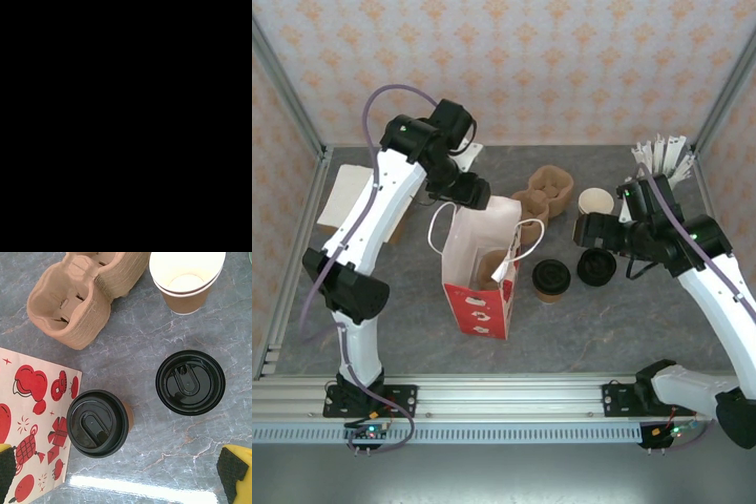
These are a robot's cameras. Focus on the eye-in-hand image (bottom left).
Right or left: which way to slide the gripper toward the takeout coffee near <98, 423>? -> Left.
left or right for the paper bag near <9, 399> -> Left.
How far past the fingertips, in the pointing direction, is the paper bag near <9, 399>? -> 0.135 metres.
Would the takeout coffee near <98, 423> remain out ahead of the end effector after it moves 0.3 metres forward? True or false? -> False.
